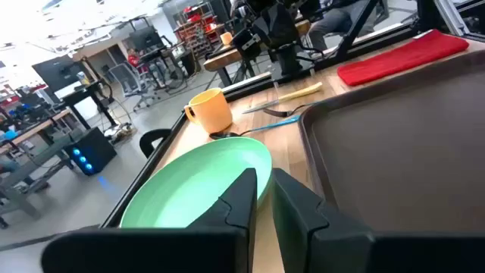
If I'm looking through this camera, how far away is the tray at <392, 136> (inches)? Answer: The estimated depth of the tray at <392, 136> from the camera is 14.0 inches.
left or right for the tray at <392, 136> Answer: The tray at <392, 136> is positioned to the gripper's right.
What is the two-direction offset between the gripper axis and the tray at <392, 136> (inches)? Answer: The alignment correction needed for the tray at <392, 136> in the end effector's frame is 8.1 inches right and 2.5 inches down.
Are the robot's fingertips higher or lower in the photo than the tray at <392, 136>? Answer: In the photo, the robot's fingertips appear lower than the tray at <392, 136>.
